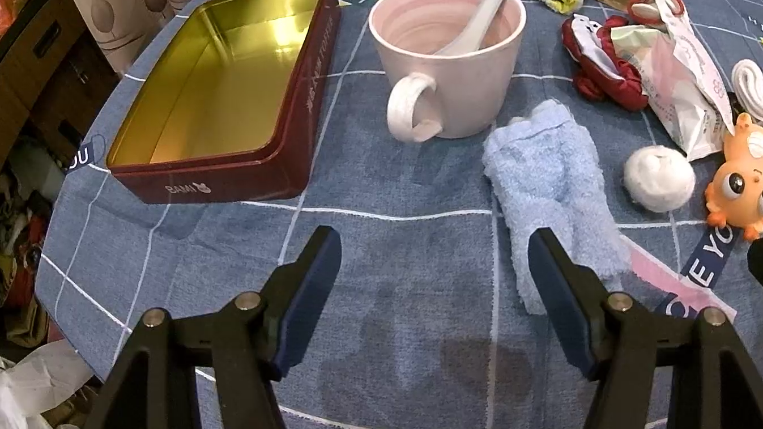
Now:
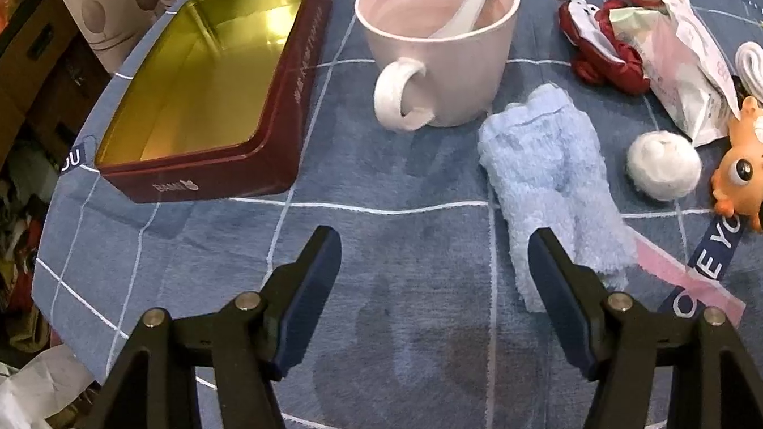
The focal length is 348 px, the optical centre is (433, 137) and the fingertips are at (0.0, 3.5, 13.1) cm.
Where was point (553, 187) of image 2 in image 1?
[553, 197]
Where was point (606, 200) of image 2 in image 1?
[603, 211]
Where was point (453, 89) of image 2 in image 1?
[460, 103]
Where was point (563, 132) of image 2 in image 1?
[563, 146]
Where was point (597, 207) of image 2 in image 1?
[594, 217]
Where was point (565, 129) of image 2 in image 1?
[566, 143]
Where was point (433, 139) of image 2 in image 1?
[439, 149]
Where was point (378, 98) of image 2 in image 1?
[390, 111]
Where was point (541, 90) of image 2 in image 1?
[544, 105]
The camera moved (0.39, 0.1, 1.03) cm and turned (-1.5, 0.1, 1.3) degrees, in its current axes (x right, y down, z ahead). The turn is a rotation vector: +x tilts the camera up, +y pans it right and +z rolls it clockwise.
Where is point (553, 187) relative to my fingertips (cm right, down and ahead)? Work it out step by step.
Same point in image 1: (553, 197)
Lens distortion: small
With the camera's turn undone = (553, 197) rotated by (1.5, -0.1, -1.3) degrees = (553, 185)
Shift in y = 185 - 187 = -2 px, too small to triangulate
Depth ≈ 16.1 cm
Right of the camera ≈ 5.8 cm
Down from the camera ≈ 2.5 cm
Offset = (right, down, depth) - fingertips = (5.8, 2.5, 16.1) - (0.0, 3.5, 13.1) = (5.8, -1.0, 3.0) cm
If I closed now, would that point be between the fingertips? no
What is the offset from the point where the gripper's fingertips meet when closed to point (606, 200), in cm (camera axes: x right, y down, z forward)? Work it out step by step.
Same point in image 1: (603, 211)
Lens distortion: too large to triangulate
Depth ≈ 15.3 cm
Right of the camera ≈ 8.5 cm
Down from the camera ≈ 3.1 cm
Offset = (right, down, depth) - fingertips = (8.5, 3.1, 15.3) - (0.0, 3.5, 13.1) = (8.5, -0.4, 2.2) cm
If I closed now, would that point be between the fingertips? no
